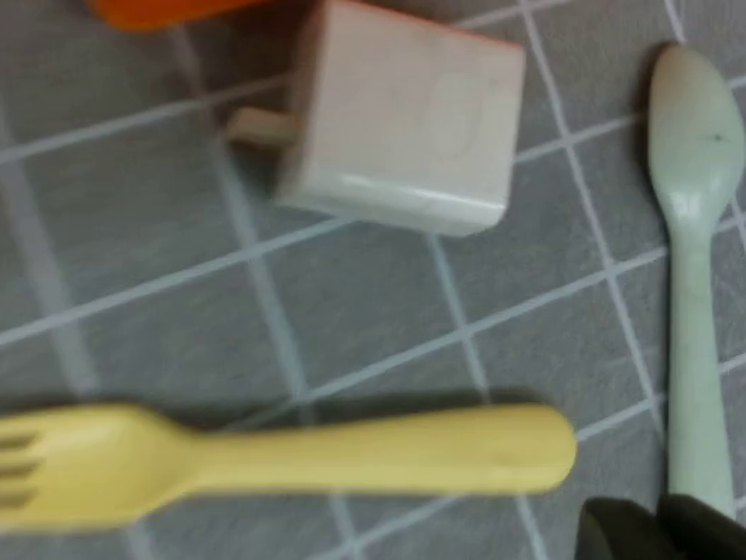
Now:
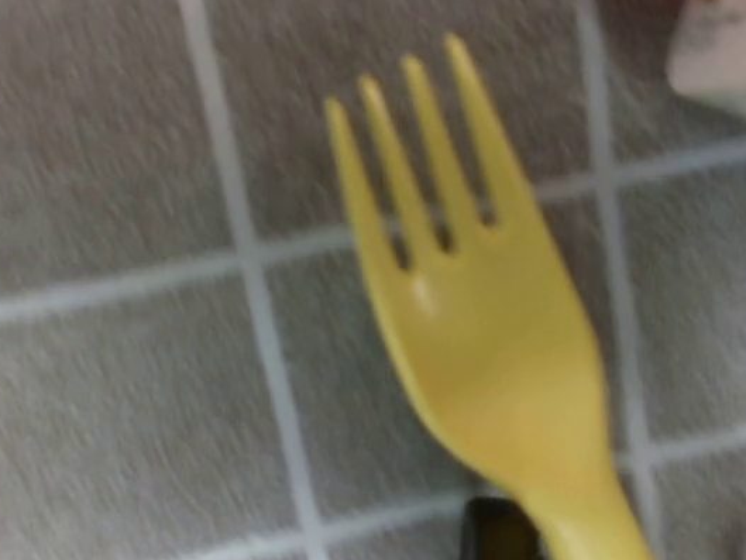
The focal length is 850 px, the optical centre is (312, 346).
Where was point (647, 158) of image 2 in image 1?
[272, 243]
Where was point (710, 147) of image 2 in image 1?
[305, 233]
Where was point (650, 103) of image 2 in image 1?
[267, 214]
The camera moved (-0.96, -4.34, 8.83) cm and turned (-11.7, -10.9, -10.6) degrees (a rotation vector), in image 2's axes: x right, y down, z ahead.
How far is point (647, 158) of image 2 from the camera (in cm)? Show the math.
Same point in image 1: (272, 243)
Lens distortion: small
Without the rotation = (272, 243) rotated by (11.7, 10.9, 10.6) degrees = (474, 67)
Parallax in x = 474 − 647 = -173 px
Pixels from centre = 474 − 312 = 162 px
Depth = (focal length × move right − pixels from centre × move ahead) / parallax = (850 × (-0.96) − 162 × 8.83) / (-173) = (-816 − 1430.46) / (-173) = -2246.46 / (-173) = 13.0 cm
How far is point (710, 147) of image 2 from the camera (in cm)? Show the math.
Same point in image 1: (305, 233)
Lens distortion: small
Without the rotation = (305, 233) rotated by (11.7, 10.9, 10.6) degrees = (511, 61)
Parallax in x = 511 − 710 = -199 px
Pixels from centre = 511 − 312 = 199 px
Depth = (focal length × move right − pixels from centre × move ahead) / parallax = (850 × (-0.96) − 199 × 8.83) / (-199) = (-816 − 1757.17) / (-199) = -2573.17 / (-199) = 12.9 cm
